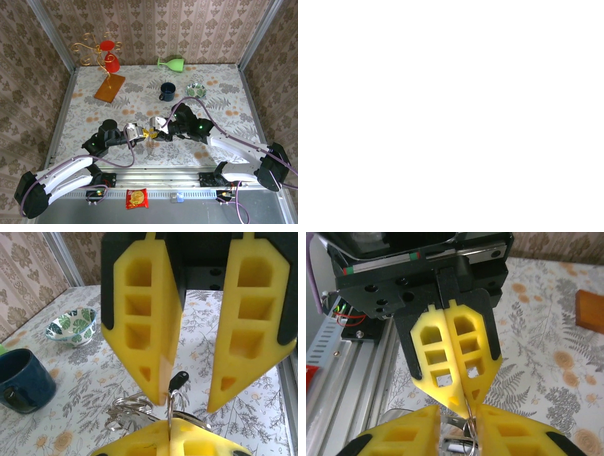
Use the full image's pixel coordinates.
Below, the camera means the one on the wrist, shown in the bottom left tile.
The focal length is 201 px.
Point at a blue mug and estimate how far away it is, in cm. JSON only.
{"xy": [23, 379], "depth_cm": 31.6}
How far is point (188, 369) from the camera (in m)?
0.36
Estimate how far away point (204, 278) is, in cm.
11.8
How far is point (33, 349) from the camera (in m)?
0.51
